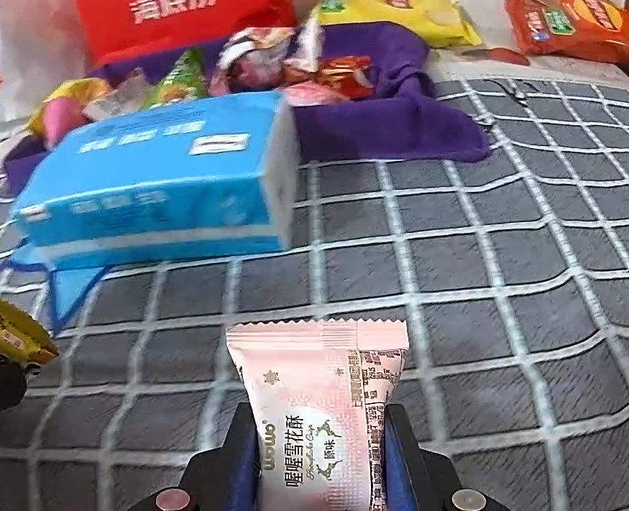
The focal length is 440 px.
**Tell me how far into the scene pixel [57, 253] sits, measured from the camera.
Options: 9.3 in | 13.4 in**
9.3 in

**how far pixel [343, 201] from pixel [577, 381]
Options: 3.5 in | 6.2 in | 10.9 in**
6.2 in

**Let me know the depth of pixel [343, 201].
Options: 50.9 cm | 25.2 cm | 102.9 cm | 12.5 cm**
25.2 cm

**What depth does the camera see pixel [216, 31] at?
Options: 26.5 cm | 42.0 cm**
42.0 cm

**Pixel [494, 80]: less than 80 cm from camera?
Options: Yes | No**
Yes

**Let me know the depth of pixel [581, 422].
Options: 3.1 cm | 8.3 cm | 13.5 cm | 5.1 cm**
13.5 cm

